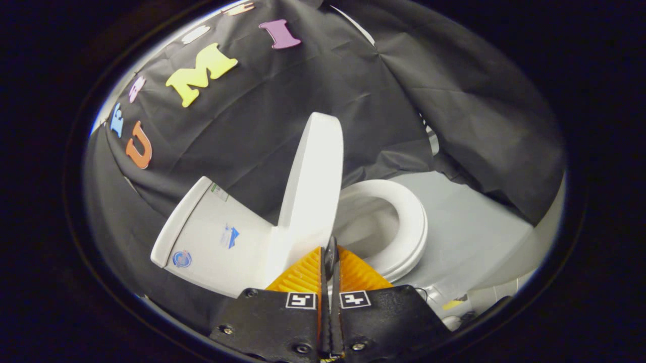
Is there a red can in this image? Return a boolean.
False

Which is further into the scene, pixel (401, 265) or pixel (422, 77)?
I'd go with pixel (422, 77).

